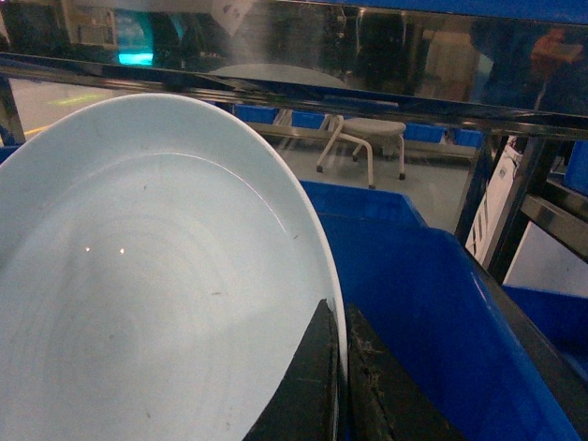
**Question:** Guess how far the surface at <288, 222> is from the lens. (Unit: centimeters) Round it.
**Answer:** 11 centimeters

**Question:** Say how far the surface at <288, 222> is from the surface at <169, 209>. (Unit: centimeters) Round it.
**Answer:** 5 centimeters

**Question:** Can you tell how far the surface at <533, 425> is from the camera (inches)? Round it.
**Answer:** 10 inches

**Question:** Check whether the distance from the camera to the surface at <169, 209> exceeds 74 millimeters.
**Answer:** yes

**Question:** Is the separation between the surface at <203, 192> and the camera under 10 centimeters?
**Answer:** no

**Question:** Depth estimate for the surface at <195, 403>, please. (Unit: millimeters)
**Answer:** 111 millimeters

